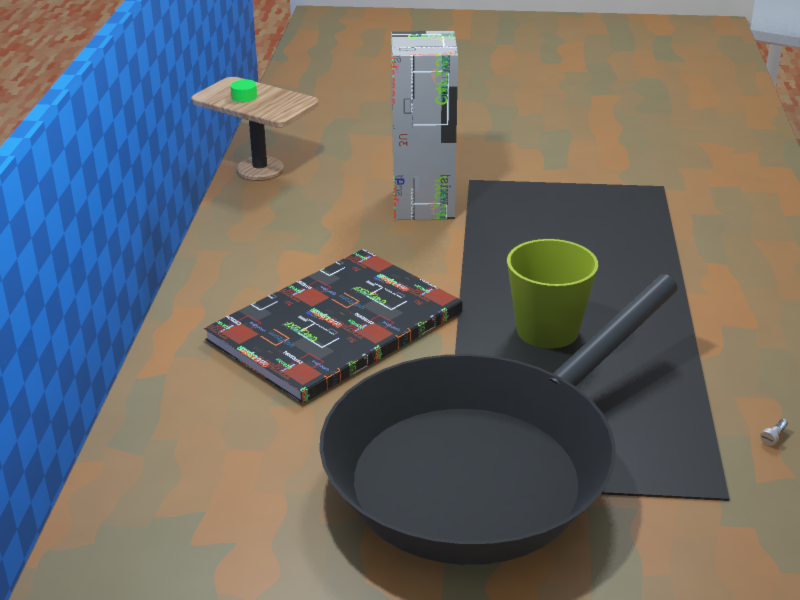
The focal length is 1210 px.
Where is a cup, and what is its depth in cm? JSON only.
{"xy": [545, 303], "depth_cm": 113.5}
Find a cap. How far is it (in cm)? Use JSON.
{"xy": [243, 90], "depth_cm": 143.1}
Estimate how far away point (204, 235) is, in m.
1.37
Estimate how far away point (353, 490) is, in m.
0.99
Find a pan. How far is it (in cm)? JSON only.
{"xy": [477, 447], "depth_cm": 104.3}
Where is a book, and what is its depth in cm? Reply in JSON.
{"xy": [332, 324], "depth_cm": 118.5}
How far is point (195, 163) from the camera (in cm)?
170.9
